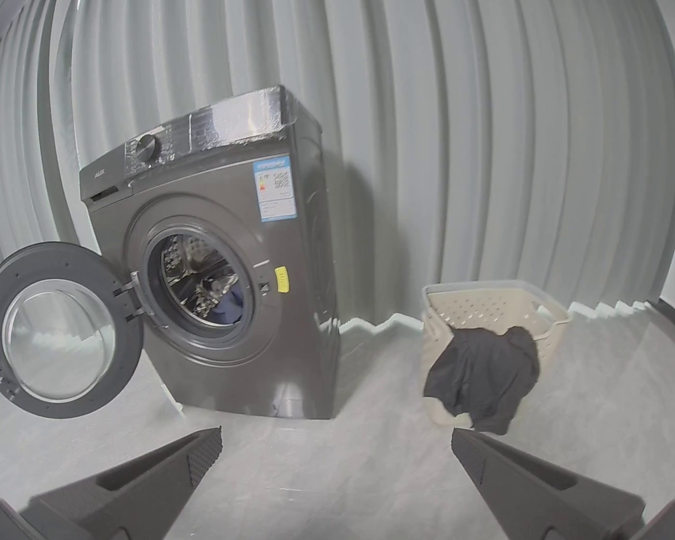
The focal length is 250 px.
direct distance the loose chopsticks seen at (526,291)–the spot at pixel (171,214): Not in this picture
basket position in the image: (492,307)
